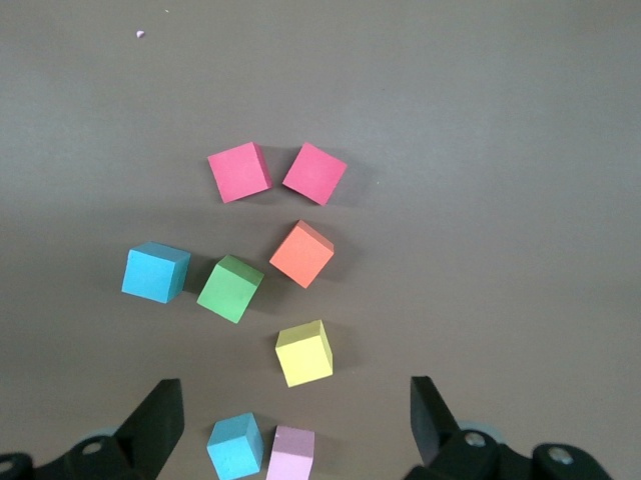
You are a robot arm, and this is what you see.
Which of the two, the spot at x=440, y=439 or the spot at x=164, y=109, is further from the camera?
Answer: the spot at x=164, y=109
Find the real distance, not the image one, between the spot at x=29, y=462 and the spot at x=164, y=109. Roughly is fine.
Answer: 0.50 m
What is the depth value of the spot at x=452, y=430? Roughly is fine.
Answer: 0.11 m
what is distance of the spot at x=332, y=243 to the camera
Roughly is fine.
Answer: 0.54 m
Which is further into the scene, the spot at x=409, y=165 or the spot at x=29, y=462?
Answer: the spot at x=409, y=165
